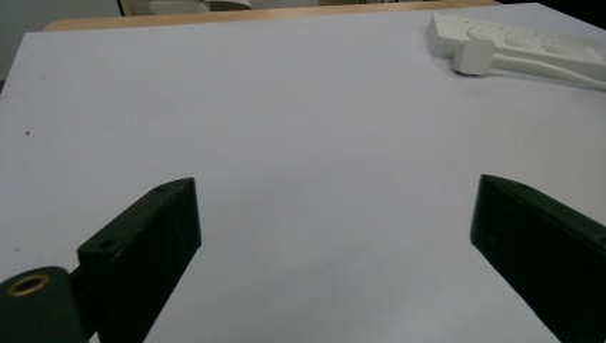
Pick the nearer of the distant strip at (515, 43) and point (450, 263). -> Should be point (450, 263).
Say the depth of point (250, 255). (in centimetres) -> Looks like 17.1 centimetres.
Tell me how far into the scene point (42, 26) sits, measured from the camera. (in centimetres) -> Estimated at 103.9 centimetres.
